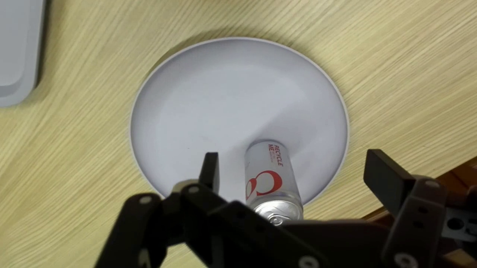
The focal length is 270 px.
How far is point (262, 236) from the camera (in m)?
0.079
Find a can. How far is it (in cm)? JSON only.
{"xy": [274, 175], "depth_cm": 28.3}
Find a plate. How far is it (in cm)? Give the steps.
Location: (223, 104)
Edges: (131, 113), (347, 125)
Size in the image = √((347 − 131)² + (125 − 113)²) = 216 px
Physical size ≈ 25.4 cm
Distance from the camera = focal length × physical size / size in the image = 270 × 25.4 / 216 = 31.8 cm
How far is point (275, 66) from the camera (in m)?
0.294
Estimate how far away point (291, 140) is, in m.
0.344
